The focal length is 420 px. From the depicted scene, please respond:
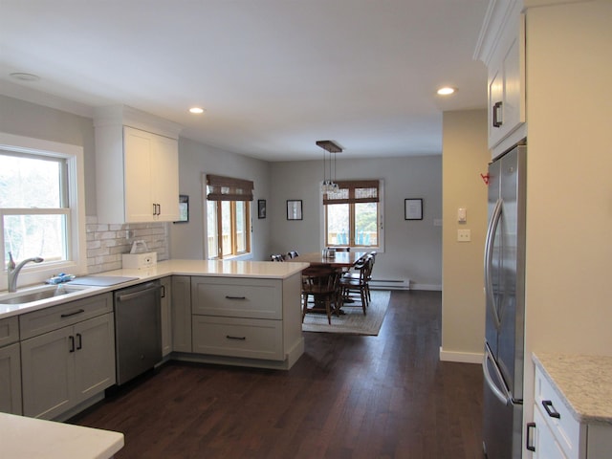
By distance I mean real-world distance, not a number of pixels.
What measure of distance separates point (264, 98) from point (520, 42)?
2.19 metres

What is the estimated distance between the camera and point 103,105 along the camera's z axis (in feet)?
12.0

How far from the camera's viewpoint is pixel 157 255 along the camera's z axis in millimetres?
4617

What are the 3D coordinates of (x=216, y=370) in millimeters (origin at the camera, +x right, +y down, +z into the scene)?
(-801, 1263, 3746)

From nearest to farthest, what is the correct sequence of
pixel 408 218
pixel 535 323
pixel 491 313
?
pixel 535 323, pixel 491 313, pixel 408 218

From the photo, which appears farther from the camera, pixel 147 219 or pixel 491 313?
pixel 147 219

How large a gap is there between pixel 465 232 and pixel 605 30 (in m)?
2.42

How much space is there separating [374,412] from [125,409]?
5.83 feet

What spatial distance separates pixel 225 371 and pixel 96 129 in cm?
246

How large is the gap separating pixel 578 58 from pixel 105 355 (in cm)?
334

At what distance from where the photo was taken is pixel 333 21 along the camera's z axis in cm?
208

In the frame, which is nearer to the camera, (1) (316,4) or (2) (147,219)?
(1) (316,4)

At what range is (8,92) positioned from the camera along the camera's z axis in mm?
3000

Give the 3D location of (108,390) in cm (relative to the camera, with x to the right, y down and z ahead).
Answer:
(-152, 124, 322)

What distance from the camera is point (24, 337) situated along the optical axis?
2484mm

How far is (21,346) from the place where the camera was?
8.09 ft

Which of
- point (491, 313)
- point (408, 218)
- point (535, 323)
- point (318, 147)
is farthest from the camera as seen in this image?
point (408, 218)

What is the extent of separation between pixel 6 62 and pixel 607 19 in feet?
10.4

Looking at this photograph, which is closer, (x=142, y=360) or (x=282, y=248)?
(x=142, y=360)

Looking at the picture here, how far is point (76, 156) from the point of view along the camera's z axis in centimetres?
360

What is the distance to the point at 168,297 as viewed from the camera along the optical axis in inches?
152

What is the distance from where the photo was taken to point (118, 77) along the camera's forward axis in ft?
9.51

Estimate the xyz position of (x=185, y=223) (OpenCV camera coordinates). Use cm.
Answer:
(-151, -8, 523)
